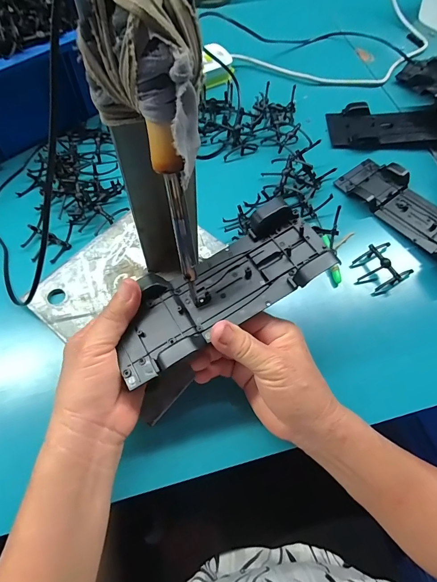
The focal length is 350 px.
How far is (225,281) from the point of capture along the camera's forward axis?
0.970ft

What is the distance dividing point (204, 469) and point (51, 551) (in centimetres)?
13.1

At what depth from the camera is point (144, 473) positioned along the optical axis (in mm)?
297

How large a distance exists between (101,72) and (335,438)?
11.57 inches

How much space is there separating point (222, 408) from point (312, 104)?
46.3 centimetres

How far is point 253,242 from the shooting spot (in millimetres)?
306

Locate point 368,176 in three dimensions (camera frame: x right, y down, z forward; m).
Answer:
(0.198, -0.152, 0.458)

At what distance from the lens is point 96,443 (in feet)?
0.820

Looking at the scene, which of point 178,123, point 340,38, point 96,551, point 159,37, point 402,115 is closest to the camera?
point 159,37

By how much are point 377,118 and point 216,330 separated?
0.443 meters

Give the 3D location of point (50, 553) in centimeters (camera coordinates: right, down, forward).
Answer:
(-10.9, 17.0, 22.5)

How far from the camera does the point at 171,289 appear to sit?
11.70 inches

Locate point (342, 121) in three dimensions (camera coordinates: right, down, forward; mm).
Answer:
(180, -246, 503)

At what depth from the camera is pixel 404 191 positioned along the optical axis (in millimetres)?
446

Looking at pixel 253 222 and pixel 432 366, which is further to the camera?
pixel 432 366

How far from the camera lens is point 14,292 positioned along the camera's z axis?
0.375 meters

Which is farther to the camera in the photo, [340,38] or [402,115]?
[340,38]

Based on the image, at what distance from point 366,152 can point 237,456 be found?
42.2 centimetres

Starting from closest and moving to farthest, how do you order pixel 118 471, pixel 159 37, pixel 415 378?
pixel 159 37, pixel 118 471, pixel 415 378

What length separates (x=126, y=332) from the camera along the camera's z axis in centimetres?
28.1

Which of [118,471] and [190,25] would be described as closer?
[190,25]

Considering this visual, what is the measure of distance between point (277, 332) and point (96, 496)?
0.182 metres

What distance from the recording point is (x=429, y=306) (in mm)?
399
